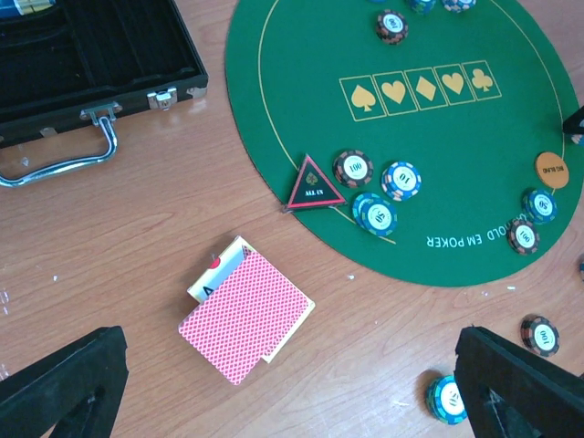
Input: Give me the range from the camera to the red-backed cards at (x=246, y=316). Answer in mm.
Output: Roughly 289 mm.
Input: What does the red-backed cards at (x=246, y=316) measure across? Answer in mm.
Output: I'd say 88 mm.
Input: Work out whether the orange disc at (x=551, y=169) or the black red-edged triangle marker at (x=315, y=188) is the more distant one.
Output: The orange disc is the more distant one.
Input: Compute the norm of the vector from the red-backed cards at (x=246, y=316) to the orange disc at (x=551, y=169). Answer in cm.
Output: approx 42.6 cm
